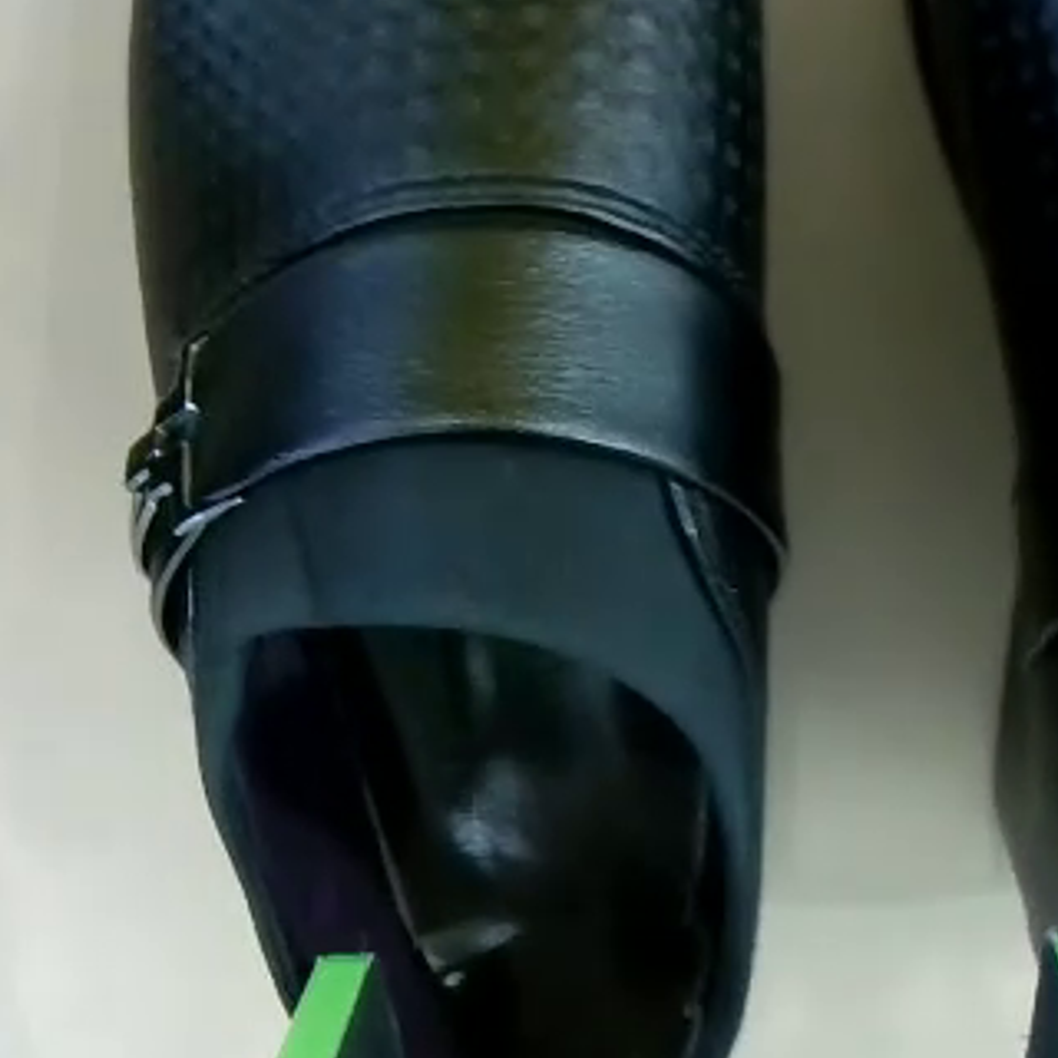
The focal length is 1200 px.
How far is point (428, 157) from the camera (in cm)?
11.7
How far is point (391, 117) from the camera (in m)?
0.12
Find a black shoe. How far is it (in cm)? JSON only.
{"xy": [457, 461], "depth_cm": 11.1}
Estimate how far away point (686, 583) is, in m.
0.12
